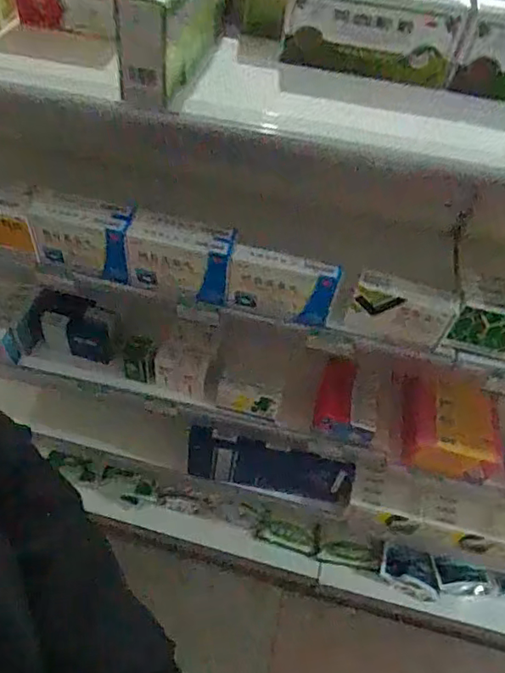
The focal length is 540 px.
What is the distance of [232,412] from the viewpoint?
0.932m

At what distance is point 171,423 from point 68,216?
451 millimetres

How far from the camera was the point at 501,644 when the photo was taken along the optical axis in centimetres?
127.9

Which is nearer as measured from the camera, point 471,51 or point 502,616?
point 471,51

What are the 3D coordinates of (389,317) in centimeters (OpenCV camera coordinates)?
(16.7, -2.1, 68.4)

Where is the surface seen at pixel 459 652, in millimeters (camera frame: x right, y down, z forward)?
(495, 761, 1285)

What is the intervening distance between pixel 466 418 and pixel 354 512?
33.2cm

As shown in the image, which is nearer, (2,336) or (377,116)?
(377,116)

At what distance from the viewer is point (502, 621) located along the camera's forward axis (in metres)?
1.281

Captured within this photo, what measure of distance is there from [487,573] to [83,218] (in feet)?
3.956

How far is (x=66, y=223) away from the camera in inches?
26.47

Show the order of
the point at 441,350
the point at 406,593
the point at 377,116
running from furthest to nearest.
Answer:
1. the point at 406,593
2. the point at 441,350
3. the point at 377,116

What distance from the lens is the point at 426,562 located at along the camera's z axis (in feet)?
4.166

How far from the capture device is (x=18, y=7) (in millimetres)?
639

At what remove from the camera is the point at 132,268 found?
0.692 metres

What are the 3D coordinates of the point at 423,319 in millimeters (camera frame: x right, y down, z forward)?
(203, -18, 668)

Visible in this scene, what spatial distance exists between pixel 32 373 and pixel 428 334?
0.678m

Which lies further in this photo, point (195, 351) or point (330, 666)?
point (330, 666)

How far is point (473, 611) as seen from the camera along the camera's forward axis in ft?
4.221

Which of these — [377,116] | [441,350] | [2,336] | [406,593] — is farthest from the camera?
[406,593]

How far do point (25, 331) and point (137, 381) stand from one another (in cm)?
22.2

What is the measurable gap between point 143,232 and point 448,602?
3.807 ft

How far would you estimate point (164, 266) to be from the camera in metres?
0.684
